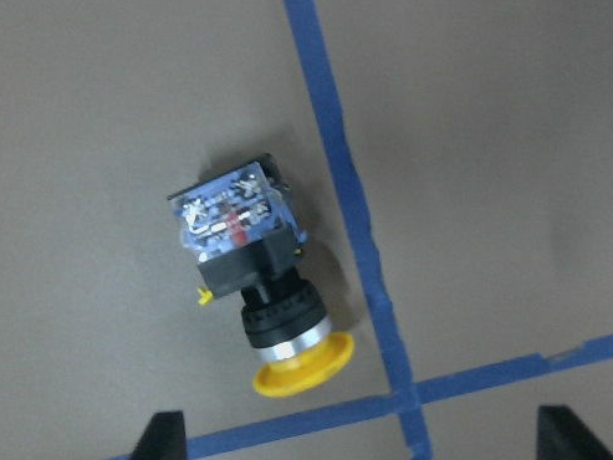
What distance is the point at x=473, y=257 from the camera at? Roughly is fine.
Somewhere near 0.21 meters.
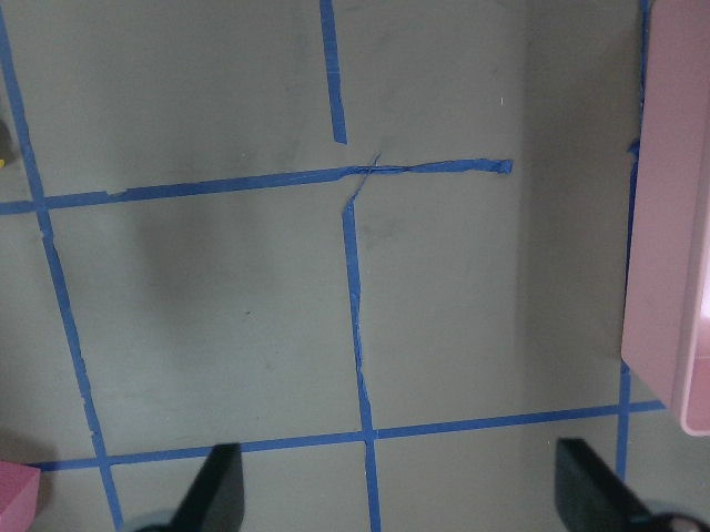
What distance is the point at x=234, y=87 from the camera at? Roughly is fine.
Somewhere near 0.39 meters.
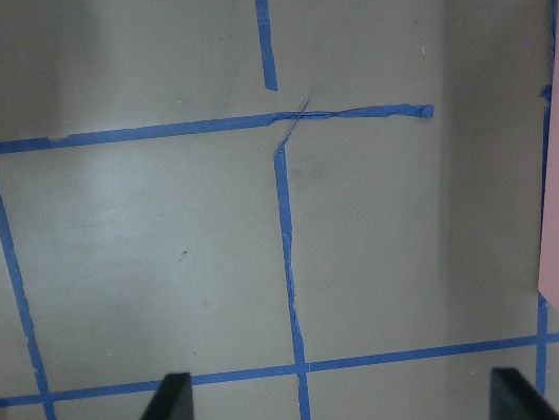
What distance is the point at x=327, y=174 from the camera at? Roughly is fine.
Somewhere near 0.43 meters.
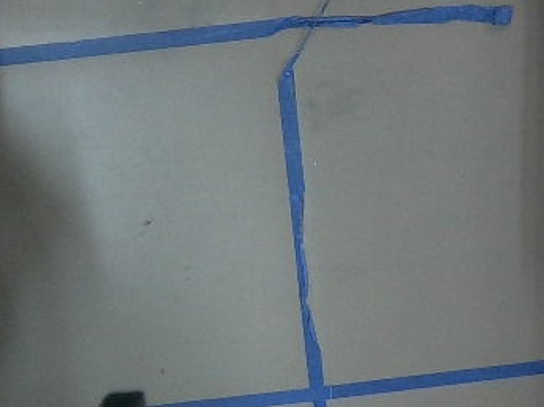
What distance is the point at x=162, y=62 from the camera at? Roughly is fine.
Somewhere near 0.42 meters.
